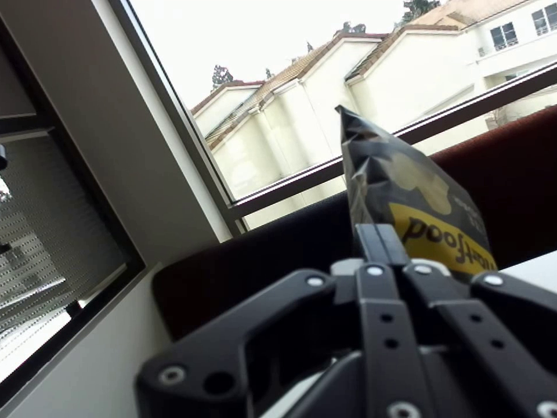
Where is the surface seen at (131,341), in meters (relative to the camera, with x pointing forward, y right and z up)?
(1.097, -0.371, -0.335)

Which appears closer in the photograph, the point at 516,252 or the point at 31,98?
the point at 516,252

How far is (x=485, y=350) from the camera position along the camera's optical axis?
84 mm

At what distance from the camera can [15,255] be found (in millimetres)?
999

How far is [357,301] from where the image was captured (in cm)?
10.9

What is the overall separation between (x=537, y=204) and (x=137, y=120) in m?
1.098

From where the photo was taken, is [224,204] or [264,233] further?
[224,204]

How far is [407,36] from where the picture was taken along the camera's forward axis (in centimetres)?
131.9

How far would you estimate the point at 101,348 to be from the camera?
99.5 cm

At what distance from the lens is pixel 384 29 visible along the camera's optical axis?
1.319 meters

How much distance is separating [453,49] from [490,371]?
1.437 m

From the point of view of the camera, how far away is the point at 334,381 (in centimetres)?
8.6

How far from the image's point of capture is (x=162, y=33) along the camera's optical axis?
1384mm

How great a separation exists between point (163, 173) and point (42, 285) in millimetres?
449

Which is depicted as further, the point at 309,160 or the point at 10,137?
the point at 309,160

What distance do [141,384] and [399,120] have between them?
1392 millimetres

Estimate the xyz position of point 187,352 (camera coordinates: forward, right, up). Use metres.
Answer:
(0.093, -0.020, -0.031)
